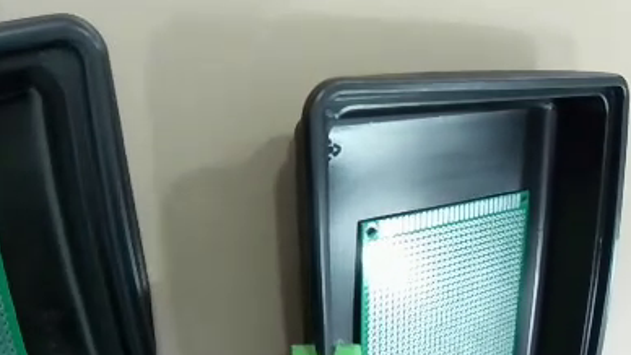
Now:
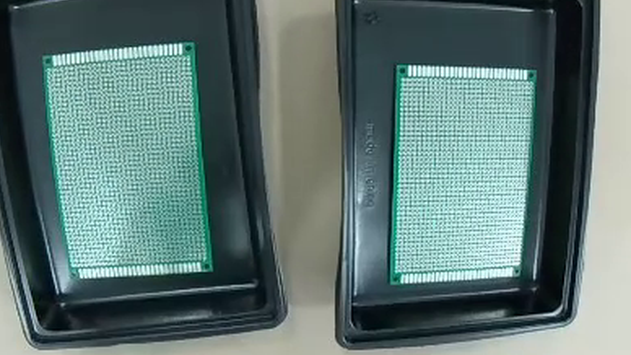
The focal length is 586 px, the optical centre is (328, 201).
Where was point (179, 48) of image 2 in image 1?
out of view
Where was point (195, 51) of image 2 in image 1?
[2, 251]
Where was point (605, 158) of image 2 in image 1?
hidden
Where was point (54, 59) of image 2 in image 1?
out of view
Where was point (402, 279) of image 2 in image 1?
out of view
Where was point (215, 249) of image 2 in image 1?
out of view
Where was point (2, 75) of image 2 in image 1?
out of view
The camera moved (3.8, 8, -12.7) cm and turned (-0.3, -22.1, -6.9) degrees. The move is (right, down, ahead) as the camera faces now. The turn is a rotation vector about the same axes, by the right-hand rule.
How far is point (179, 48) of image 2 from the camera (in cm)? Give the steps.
In image 1: out of view, so can't triangulate
Depth by eye ≈ 27.6 cm
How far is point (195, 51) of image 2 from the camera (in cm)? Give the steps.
In image 1: (2, 251)
Lens distortion: too large to triangulate
Depth by eye ≈ 27.8 cm
